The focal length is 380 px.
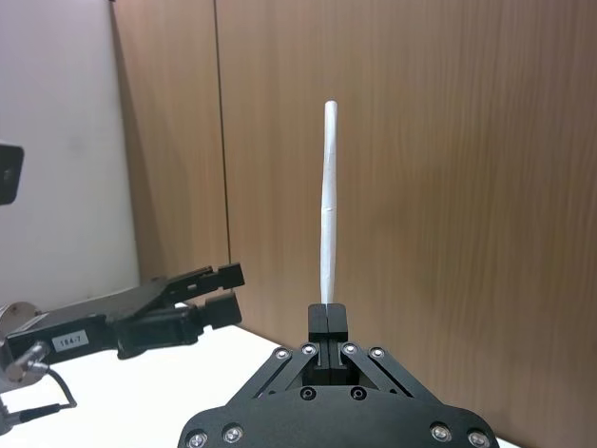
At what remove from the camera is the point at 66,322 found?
235 mm

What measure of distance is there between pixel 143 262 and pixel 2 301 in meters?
0.287

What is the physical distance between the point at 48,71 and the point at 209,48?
0.358m

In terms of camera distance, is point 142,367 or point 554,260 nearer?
point 554,260

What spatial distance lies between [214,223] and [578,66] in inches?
22.93

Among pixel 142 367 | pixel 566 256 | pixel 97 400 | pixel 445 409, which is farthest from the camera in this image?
pixel 142 367

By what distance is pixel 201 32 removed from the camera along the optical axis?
0.642m

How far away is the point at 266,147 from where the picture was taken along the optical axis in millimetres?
594

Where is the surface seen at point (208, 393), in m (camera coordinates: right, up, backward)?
(-0.128, -0.242, -0.530)

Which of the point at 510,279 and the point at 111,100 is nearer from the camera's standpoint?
the point at 510,279

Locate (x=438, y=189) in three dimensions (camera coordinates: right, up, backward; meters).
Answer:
(0.162, 0.039, -0.429)

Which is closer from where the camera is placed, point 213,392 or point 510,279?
point 510,279

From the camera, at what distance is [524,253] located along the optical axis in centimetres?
38.2

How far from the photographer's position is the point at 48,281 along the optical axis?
2.612 feet

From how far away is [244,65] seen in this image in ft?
1.943

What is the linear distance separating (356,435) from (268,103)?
53.6 cm

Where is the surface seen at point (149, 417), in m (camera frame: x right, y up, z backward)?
(-0.196, -0.255, -0.489)

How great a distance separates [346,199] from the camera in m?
0.513

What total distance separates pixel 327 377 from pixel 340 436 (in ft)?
0.151

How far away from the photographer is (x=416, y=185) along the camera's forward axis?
44.5cm

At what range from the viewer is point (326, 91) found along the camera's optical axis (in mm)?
502

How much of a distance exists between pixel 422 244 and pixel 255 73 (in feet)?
1.187

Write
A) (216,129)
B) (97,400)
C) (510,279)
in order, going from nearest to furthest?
(510,279) < (97,400) < (216,129)
